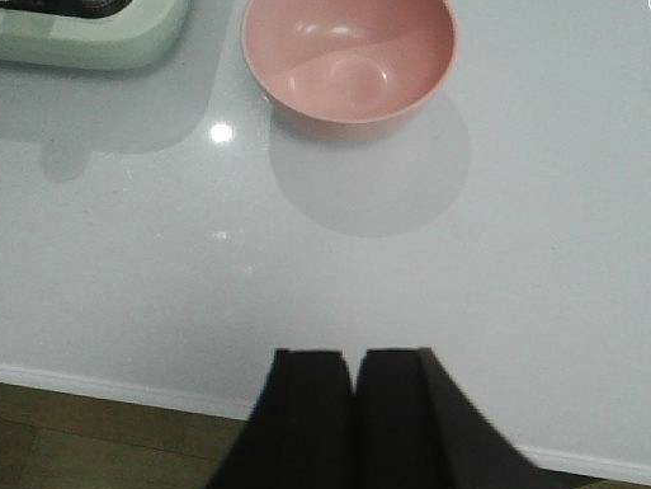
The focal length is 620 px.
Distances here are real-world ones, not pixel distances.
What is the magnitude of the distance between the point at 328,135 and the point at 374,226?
0.07 m

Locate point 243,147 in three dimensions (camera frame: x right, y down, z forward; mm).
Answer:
(-56, -65, 422)

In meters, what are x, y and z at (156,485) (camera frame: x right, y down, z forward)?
(-0.278, 0.397, 1.059)

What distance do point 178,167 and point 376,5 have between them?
0.18m

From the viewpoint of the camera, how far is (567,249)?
395 millimetres

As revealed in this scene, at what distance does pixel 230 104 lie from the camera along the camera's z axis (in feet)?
1.43

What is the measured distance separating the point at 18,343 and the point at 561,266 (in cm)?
32.8

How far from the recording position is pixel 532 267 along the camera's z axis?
0.39 metres

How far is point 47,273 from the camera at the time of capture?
385 millimetres

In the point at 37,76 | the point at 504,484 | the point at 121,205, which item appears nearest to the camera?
the point at 504,484

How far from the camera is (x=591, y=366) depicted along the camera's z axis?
1.202 ft

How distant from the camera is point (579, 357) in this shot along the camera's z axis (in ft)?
1.21

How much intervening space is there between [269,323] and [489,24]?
27.8 cm

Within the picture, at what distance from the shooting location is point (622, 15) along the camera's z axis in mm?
468

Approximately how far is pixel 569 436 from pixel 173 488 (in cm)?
85.7

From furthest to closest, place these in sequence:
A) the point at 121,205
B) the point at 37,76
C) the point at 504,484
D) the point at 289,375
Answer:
1. the point at 37,76
2. the point at 121,205
3. the point at 289,375
4. the point at 504,484

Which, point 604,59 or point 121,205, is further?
point 604,59

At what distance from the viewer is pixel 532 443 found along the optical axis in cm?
34.9

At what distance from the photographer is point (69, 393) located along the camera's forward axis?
361mm

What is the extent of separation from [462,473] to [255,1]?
1.230ft

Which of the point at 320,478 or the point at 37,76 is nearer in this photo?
the point at 320,478

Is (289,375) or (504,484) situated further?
(289,375)

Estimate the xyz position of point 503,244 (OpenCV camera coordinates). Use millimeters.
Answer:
(113, 0, 396)
